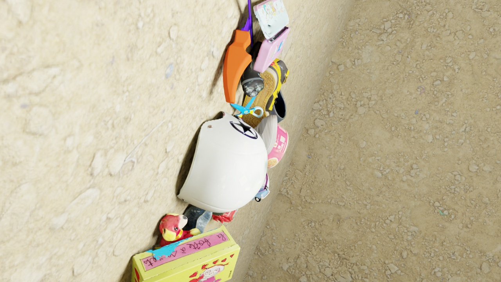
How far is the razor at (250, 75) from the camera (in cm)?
88.4
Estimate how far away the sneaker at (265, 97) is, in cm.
102.9
